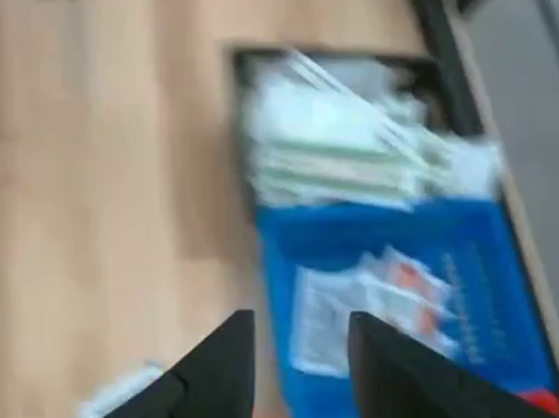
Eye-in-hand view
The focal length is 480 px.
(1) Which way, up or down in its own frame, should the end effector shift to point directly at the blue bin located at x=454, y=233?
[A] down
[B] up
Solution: [A] down
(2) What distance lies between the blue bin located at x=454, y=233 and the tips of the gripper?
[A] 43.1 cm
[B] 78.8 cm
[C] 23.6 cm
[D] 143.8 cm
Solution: [C] 23.6 cm
